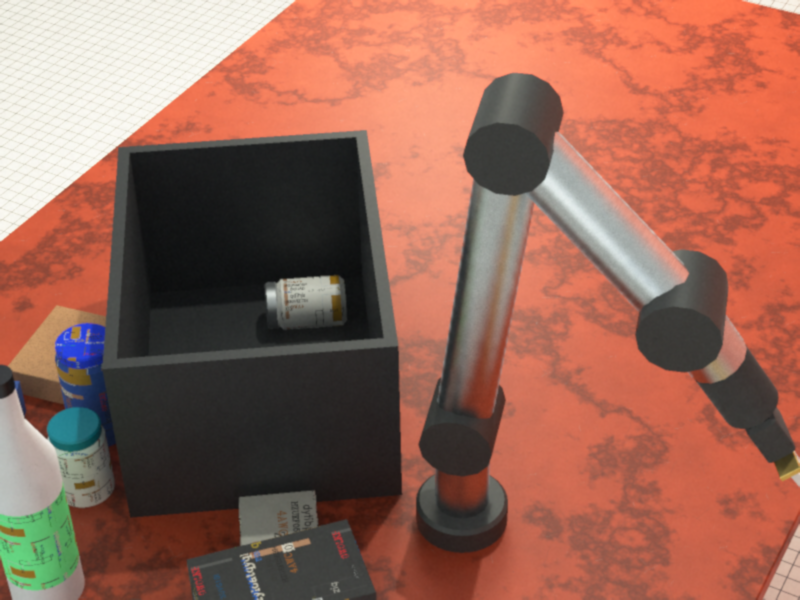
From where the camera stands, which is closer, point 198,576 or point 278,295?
point 198,576

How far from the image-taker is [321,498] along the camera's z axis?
1.736 metres

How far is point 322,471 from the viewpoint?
5.608 feet

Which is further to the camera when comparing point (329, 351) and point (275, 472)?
point (275, 472)

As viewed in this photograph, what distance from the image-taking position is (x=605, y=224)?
1.366 m

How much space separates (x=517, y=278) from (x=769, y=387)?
0.833 ft

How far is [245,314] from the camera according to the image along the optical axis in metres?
1.985

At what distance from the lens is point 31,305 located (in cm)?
201.1

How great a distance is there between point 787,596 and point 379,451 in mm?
1269

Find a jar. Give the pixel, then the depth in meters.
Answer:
(82, 456), 1.684 meters

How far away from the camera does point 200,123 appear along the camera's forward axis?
7.641 feet

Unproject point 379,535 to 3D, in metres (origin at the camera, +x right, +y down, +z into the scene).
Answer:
(-0.022, 0.254, 1.700)

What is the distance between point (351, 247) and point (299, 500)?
0.418 metres

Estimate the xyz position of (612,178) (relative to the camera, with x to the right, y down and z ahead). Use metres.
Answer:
(0.297, -0.170, 2.202)

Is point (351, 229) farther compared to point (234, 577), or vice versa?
point (351, 229)

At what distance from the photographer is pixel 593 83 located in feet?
7.857

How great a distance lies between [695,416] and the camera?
1833mm

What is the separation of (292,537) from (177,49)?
2736mm
